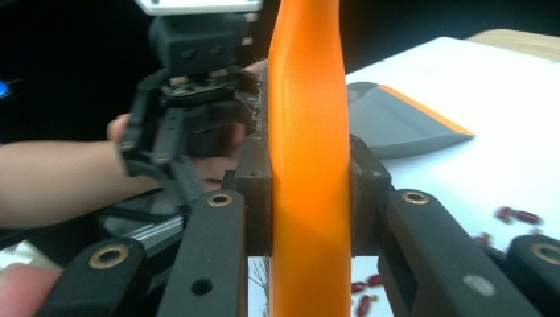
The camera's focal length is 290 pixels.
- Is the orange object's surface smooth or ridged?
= Smooth
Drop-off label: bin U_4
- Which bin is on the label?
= Bin U_4
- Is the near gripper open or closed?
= Closed on an object
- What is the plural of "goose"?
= Geese
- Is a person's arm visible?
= Yes, on the left
- What distance is the brush handle seen at (308, 132) from the camera at in millimeters? Just the number.
= 71
